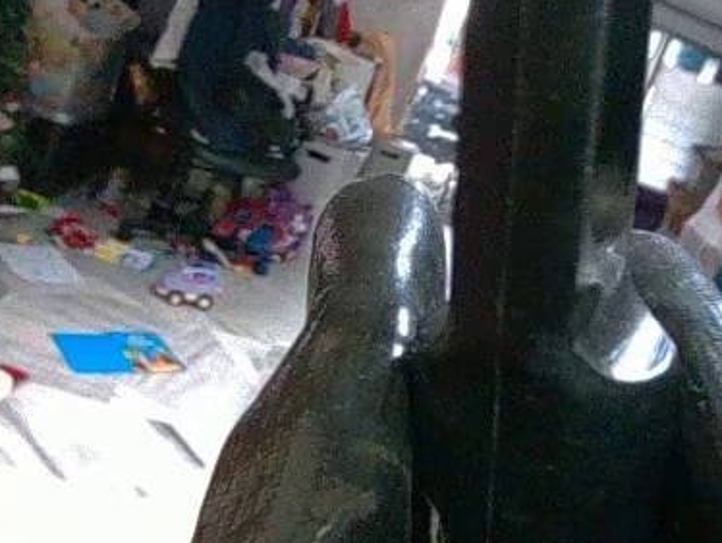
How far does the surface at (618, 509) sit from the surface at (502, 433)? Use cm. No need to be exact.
1
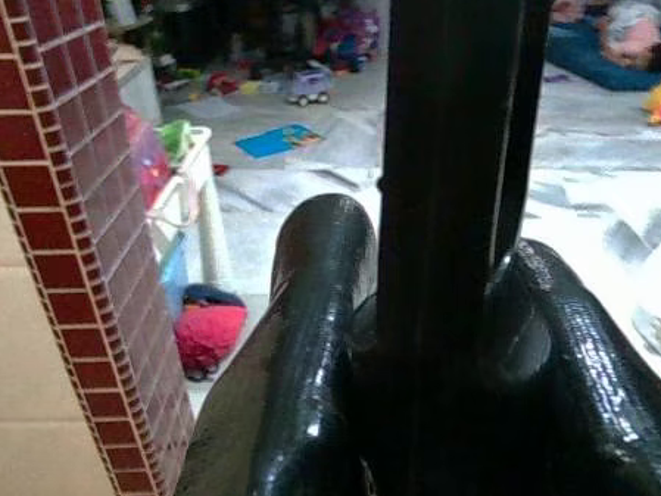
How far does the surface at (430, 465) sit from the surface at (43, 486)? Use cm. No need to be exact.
93
